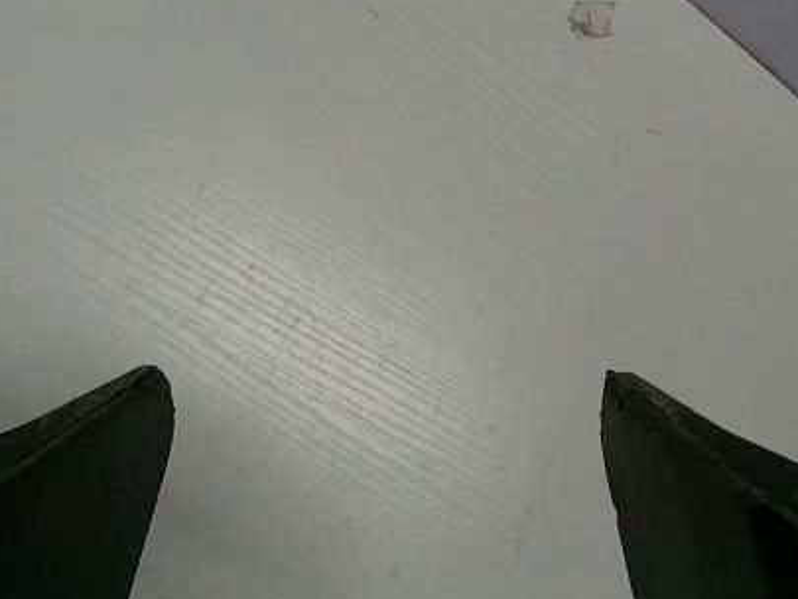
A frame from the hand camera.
Along the approach vector, what's the offset from the TCP to the small white scrap at pixel (590,18) in meters? Round it. Number only.
0.30

Is the gripper currently to the right of the small white scrap at pixel (590,18), so that it must move left?
no

